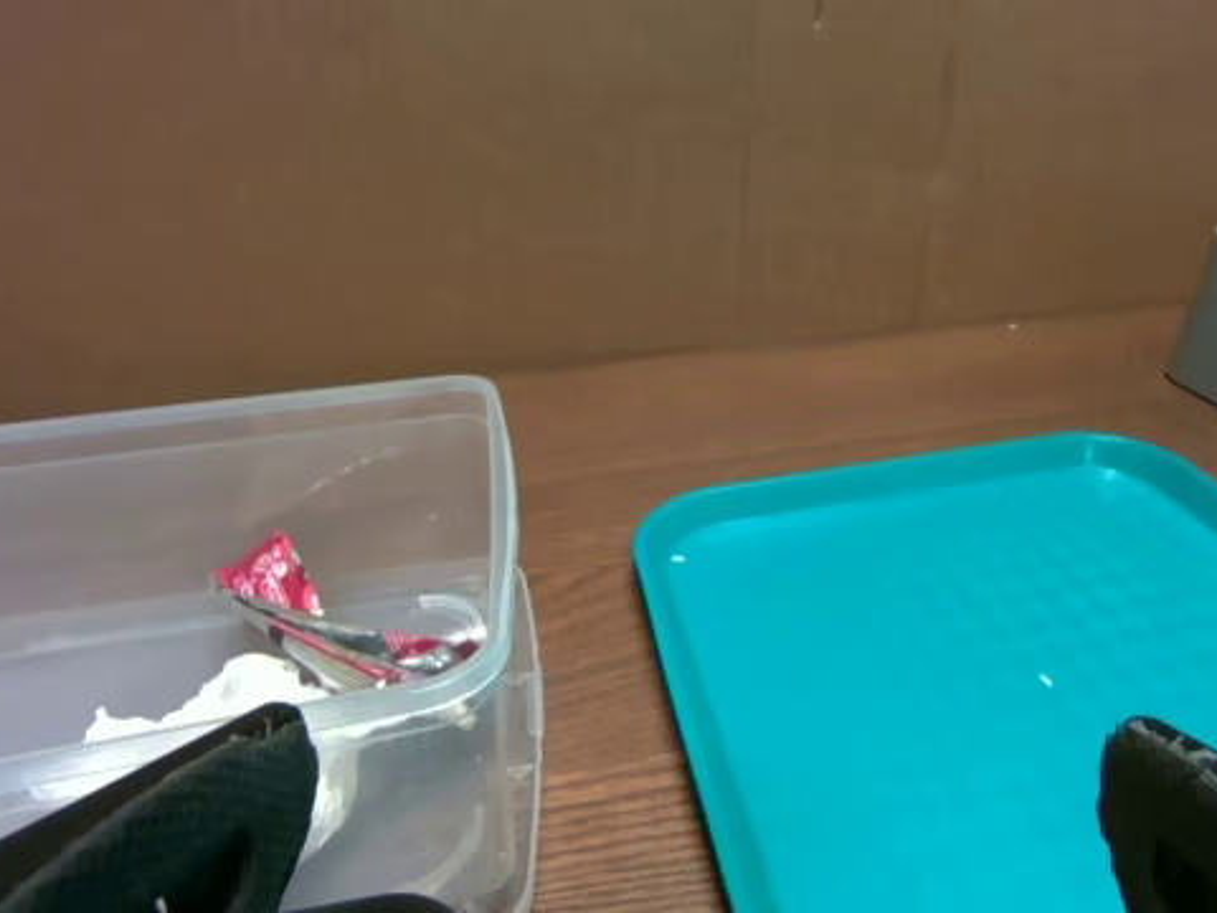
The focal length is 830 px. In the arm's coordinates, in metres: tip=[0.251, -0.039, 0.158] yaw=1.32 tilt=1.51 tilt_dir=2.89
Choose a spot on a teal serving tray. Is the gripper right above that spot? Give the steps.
Teal serving tray: pixel (926, 612)
Spot straight below the gripper: below the image
Gap right in the image ≈ 0.095 m
Gap up in the image ≈ 0.218 m
Image right, in the arm's axes = (cos(yaw), sin(yaw)) = (cos(1.32), sin(1.32)) = (0.248, 0.969)
Image up, in the arm's axes = (-sin(yaw), cos(yaw)) = (-0.969, 0.248)
Move = gap right × image right + gap up × image up = 0.095 × (0.248, 0.969) + 0.218 × (-0.969, 0.248) = (-0.188, 0.146) m
Goal = tip + move = (0.251, -0.039) + (-0.188, 0.146) = (0.063, 0.107) m
Distance to move = √((-0.188)² + 0.146²) = 0.238 m
Lined up (within 0.02 m)? 0.238 ≥ 0.02, so no
